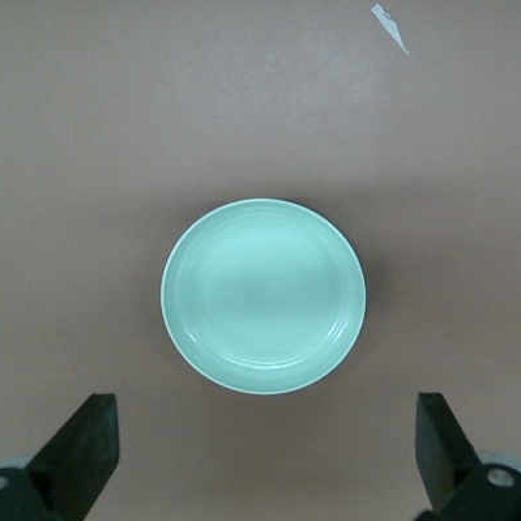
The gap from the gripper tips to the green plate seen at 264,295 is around 34.6 cm.
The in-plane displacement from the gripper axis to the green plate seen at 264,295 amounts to 2.6 cm to the left and 5.1 cm down.
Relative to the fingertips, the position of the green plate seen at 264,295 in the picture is higher.
